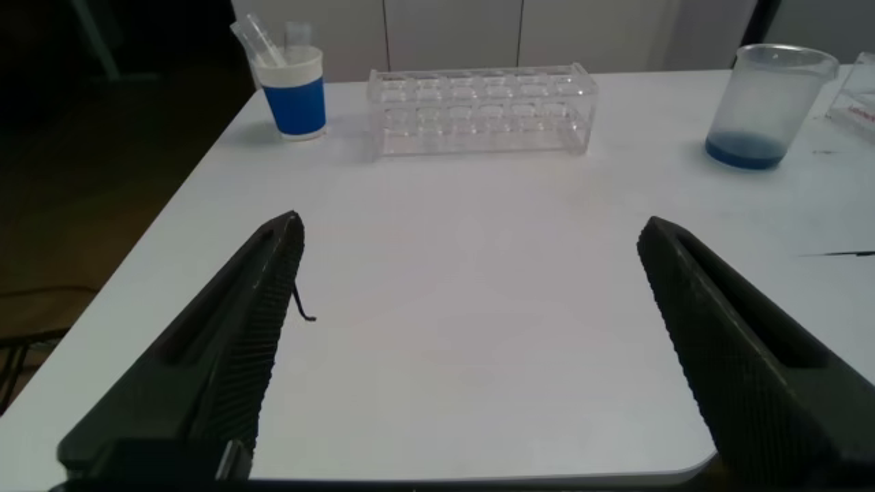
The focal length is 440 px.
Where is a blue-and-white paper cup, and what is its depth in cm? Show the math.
Location: (290, 82)
Edge pixels: (270, 106), (323, 84)
Size in the image = sqrt((323 - 270)**2 + (106 - 84)**2) = 57 px
Real size ~ 6.6 cm
Distance from the camera = focal length * real size / size in the image = 440 * 6.6 / 57 = 50.9 cm
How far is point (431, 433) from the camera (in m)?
0.252
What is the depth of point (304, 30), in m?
0.496
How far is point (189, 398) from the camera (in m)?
0.066
